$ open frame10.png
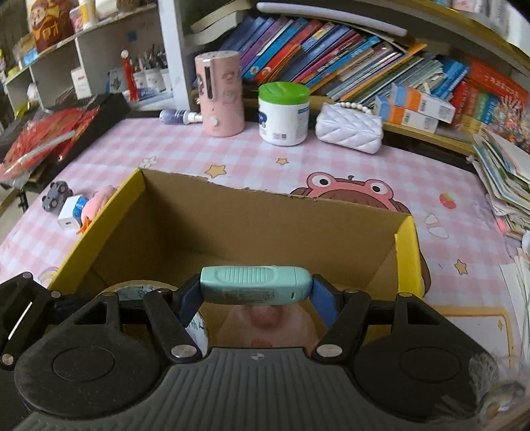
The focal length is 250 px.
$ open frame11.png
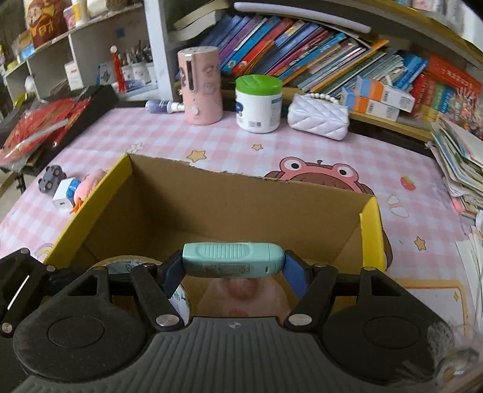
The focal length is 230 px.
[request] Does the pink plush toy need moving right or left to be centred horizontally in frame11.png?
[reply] right
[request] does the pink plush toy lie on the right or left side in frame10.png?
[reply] left
